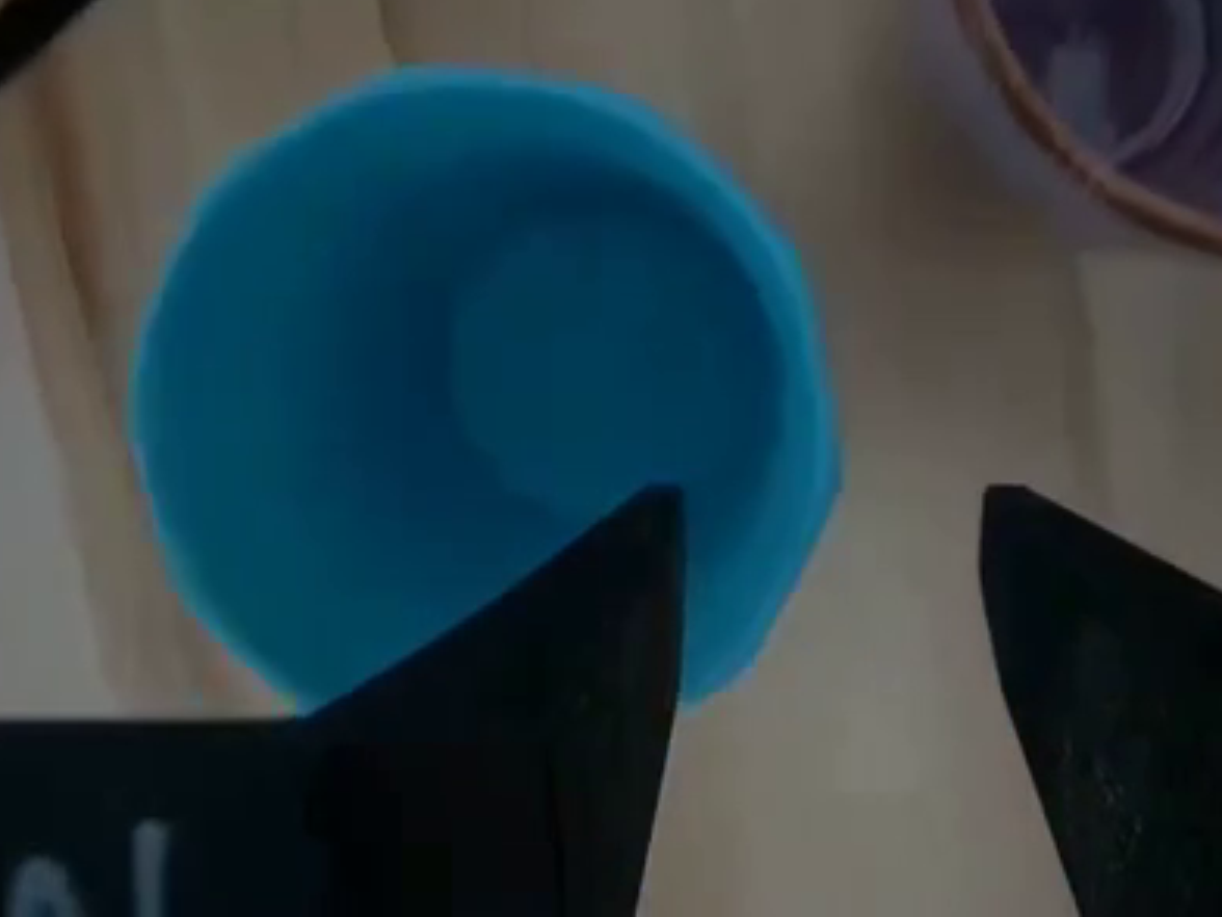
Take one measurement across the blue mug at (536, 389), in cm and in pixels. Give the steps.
Actual size: about 8.4 cm
Edge pixels: (132, 389), (827, 389)
Size in the image = 827 - 132 = 695 px
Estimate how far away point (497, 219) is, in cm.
18.9
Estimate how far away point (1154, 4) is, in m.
0.199
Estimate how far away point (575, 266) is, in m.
0.206
